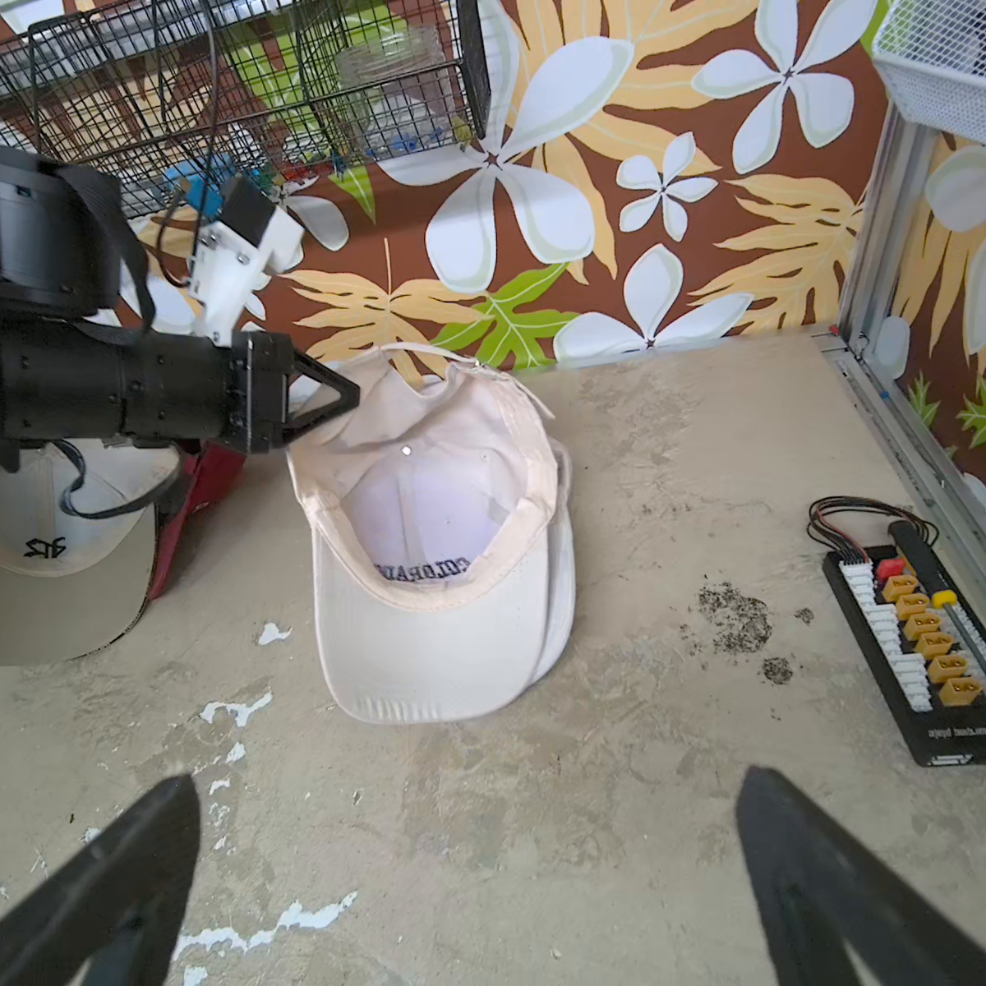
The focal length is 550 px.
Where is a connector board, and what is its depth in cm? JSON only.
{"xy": [934, 647], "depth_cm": 34.3}
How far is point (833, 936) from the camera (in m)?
0.08
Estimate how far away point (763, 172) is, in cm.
55.2
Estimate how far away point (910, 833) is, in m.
0.30
